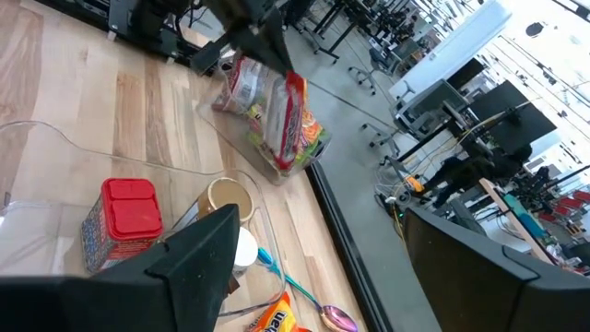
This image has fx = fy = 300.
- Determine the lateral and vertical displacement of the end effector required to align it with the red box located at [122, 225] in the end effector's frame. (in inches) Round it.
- left by 6 in; down by 3 in
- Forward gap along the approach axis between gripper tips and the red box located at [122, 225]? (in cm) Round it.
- 13 cm
